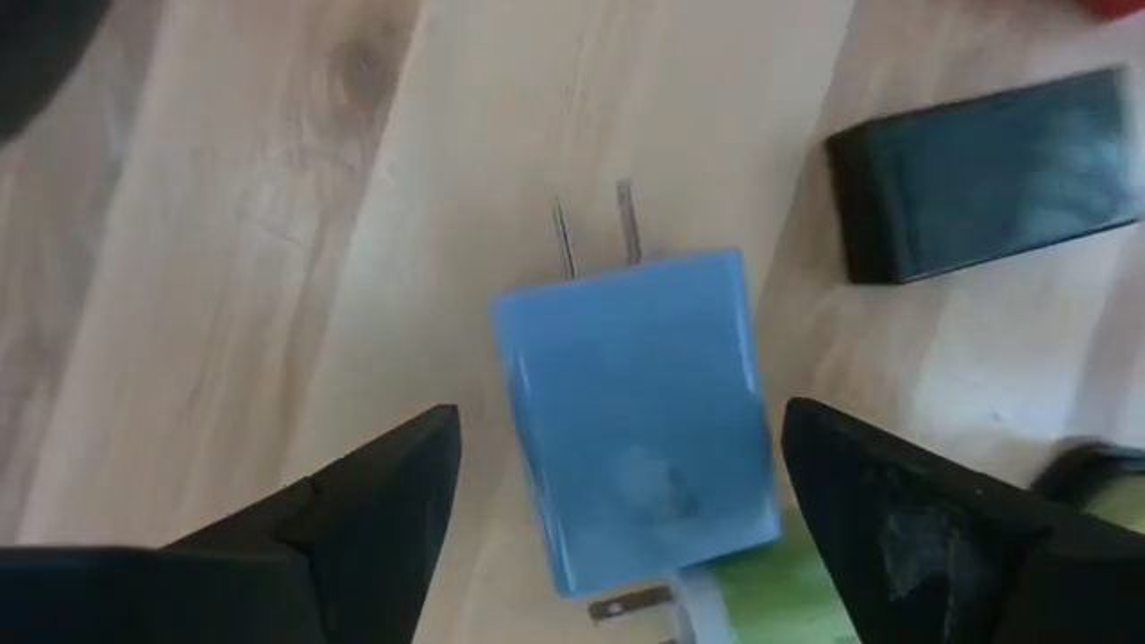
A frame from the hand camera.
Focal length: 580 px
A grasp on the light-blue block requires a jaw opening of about 42 millimetres.
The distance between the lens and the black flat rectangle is 116 millimetres.
